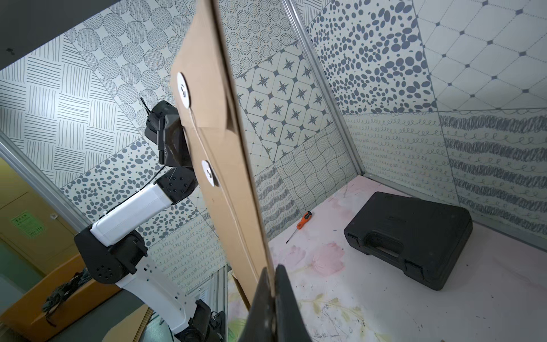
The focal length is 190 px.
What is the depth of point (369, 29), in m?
0.49
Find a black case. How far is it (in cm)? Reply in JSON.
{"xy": [414, 233], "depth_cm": 45.4}
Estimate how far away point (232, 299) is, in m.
0.68
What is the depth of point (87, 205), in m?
0.68
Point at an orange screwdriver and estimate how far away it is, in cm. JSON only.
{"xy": [306, 216], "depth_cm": 79.3}
